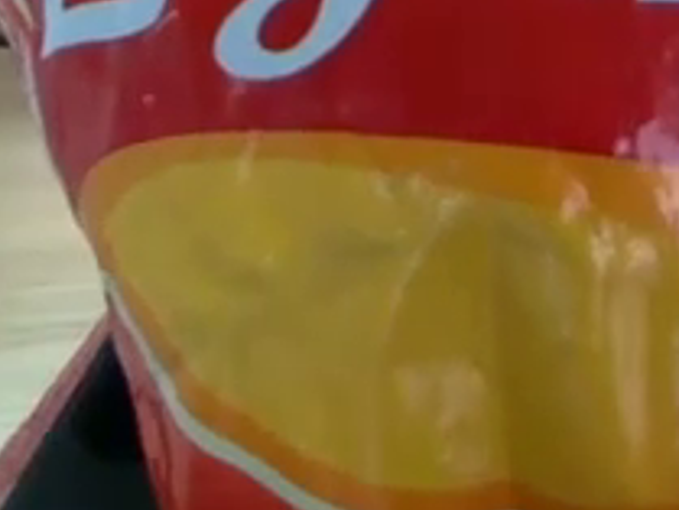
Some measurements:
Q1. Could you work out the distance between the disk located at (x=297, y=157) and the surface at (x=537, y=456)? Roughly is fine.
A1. no disk in this image

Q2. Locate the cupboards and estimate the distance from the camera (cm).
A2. no cupboards in this image

